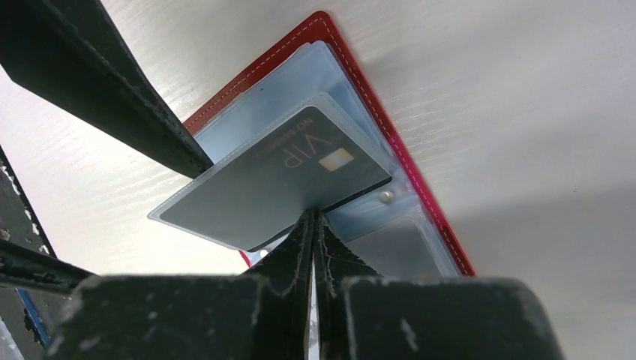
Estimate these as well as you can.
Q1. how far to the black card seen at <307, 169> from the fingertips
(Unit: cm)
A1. I'd put it at 3.3 cm.

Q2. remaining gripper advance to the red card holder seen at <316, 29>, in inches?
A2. Looks like 1.9 in.

